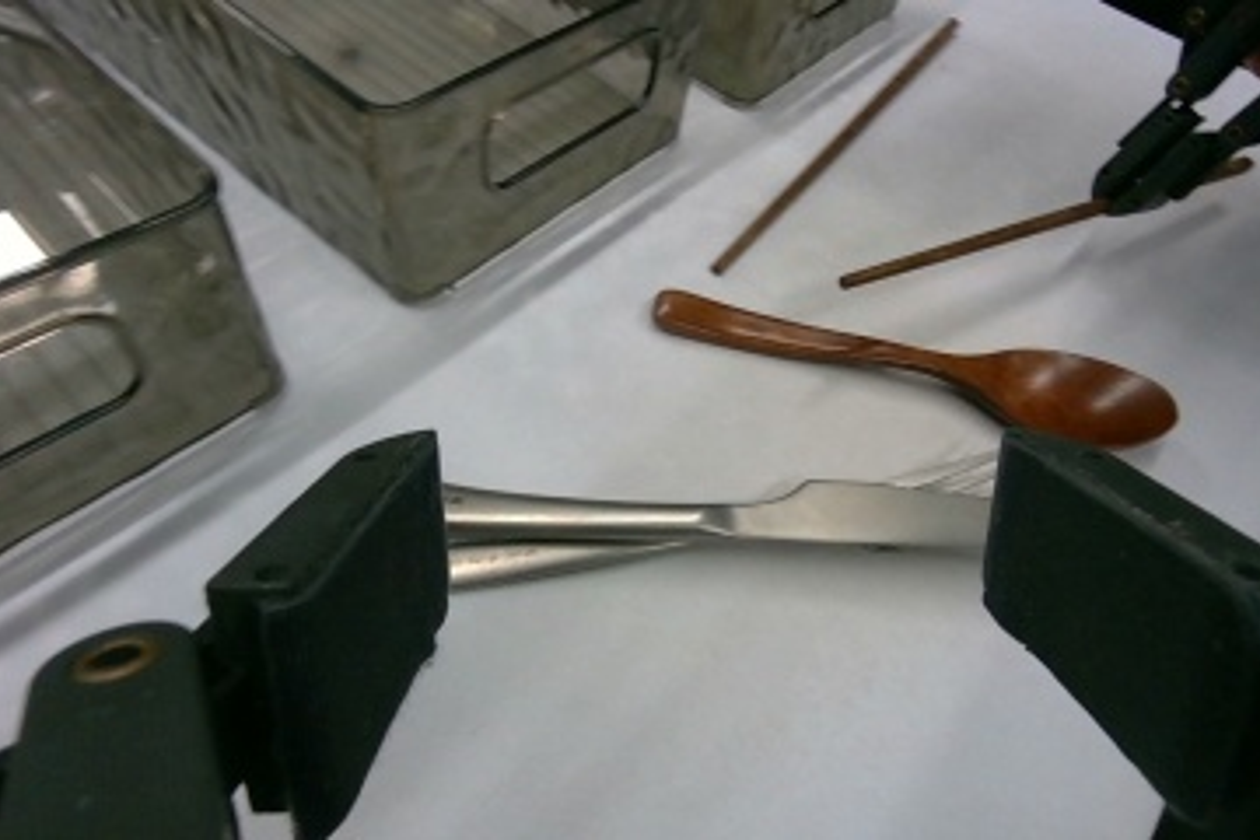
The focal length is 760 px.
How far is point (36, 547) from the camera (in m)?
0.20
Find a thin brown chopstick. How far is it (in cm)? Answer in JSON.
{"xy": [939, 40], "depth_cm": 40.8}
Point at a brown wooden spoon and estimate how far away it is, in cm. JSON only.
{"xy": [1069, 393], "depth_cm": 25.8}
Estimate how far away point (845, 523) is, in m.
0.22
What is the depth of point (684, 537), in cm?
21.5
